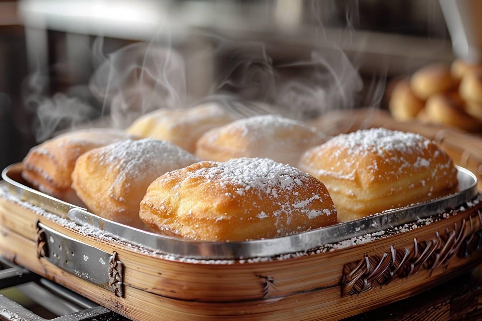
Distance, the golden brown pastry seen at 236,201 to the stainless steel tray rim seen at 275,242, in metres? Roughly is fine. Digits only.
0.03
I'm curious how long the golden brown pastry seen at 236,201 is. (in metres) Roughly is fine. Digits only.
0.09
I'd like the distance from the camera to the stainless steel tray rim. (in metres) Roughly is fine. Digits only.
0.35
What depth would a depth sensor at the camera report for the golden brown pastry seen at 236,201, in metres? Roughly is fine. Digits only.
0.36
